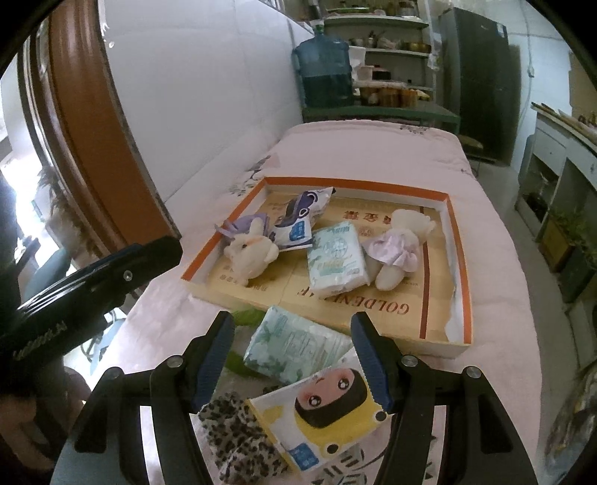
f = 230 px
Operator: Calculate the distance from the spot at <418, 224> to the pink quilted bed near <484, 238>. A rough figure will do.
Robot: 142 mm
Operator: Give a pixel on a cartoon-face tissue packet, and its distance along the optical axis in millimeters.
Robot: <331, 410>, 134 mm
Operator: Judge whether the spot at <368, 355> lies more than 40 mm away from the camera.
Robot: yes
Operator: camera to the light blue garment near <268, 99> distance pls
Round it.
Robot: not in this picture
